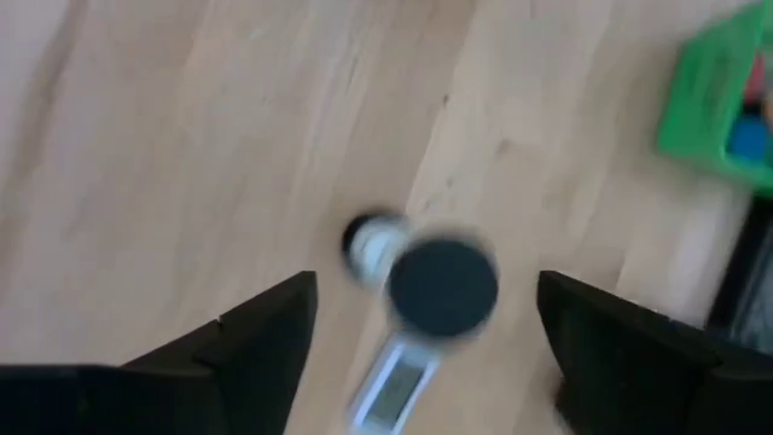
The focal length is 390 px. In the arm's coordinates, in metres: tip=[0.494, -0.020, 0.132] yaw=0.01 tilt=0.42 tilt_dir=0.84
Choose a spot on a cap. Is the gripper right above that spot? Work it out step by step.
Cap: at (443, 286)
Where the gripper would land: (342, 238)
Error right in the image ≈ 0.021 m
Error up in the image ≈ -0.009 m
Image right, in the arm's axes = (cos(yaw), sin(yaw)) = (cos(0.01), sin(0.01)) = (1.000, 0.010)
Image up, in the arm's axes = (-sin(yaw), cos(yaw)) = (-0.010, 1.000)
Move = error right × image right + error up × image up = 0.021 × (1.000, 0.010) + (-0.009) × (-0.010, 1.000) = (0.021, -0.009) m
Target = tip + move = (0.494, -0.020) + (0.021, -0.009) = (0.515, -0.029) m
Distance to move = √(0.021² + (-0.009)²) = 0.023 m
Lined up (within 0.02 m)? 0.023 ≥ 0.02, so no
